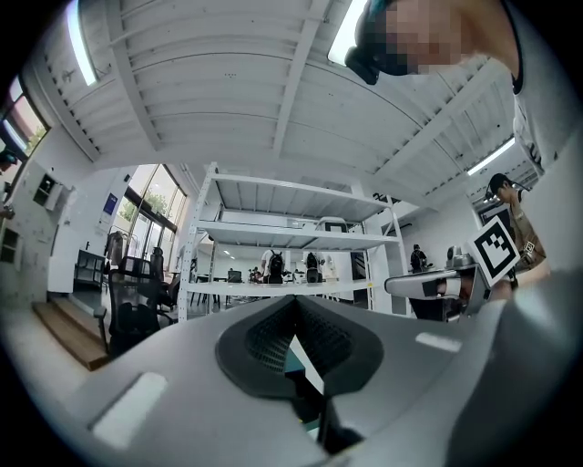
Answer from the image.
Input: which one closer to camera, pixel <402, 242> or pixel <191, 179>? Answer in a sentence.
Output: Pixel <402, 242> is closer.
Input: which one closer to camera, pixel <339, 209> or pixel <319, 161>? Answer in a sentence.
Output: Pixel <339, 209> is closer.
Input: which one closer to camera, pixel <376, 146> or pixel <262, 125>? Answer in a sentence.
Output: Pixel <262, 125> is closer.
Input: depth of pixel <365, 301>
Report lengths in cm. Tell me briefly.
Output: 328 cm from the camera.
